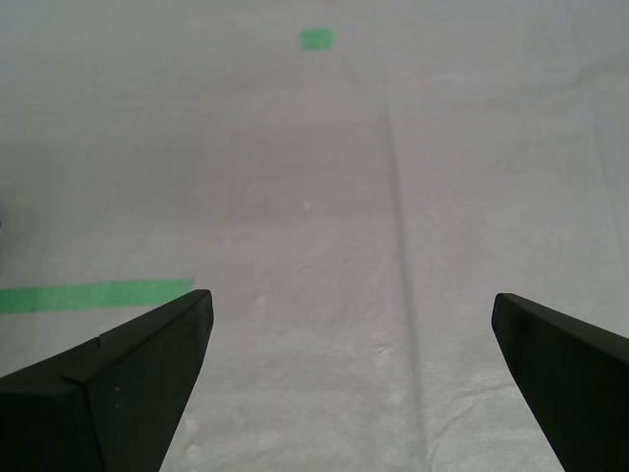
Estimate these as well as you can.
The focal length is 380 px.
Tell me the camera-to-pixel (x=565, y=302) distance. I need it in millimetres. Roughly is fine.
283
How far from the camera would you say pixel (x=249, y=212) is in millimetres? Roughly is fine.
297
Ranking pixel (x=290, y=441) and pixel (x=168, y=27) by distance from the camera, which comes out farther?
pixel (x=168, y=27)
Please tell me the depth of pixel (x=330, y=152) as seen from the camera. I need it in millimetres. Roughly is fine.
308
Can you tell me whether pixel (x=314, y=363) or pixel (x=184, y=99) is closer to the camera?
pixel (x=314, y=363)
